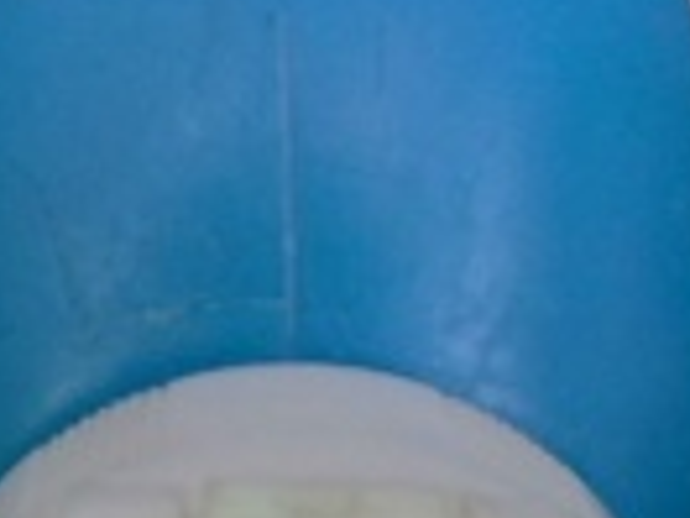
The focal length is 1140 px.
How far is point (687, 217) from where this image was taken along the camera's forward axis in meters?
0.083

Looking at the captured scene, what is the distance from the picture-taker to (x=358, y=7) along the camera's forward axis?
2.93 inches

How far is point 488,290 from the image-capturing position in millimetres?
74

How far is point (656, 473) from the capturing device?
79 mm

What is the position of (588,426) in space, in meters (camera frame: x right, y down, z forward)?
(0.015, 0.010, 0.076)

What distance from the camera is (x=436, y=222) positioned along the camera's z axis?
73 mm

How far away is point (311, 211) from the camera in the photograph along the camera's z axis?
0.071 meters

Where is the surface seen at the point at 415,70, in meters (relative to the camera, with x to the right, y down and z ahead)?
(0.004, -0.012, 0.074)

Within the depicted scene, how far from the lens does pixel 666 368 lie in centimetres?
8.0

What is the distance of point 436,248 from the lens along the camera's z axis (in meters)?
0.073

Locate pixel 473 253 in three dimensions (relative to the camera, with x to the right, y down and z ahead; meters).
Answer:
(0.008, 0.000, 0.074)

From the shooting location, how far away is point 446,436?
0.220 ft

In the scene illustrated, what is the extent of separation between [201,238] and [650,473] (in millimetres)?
33

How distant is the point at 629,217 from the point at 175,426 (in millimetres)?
34

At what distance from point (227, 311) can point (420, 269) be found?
0.012m

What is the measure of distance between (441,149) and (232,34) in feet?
0.050

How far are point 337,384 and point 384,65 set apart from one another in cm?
2.1
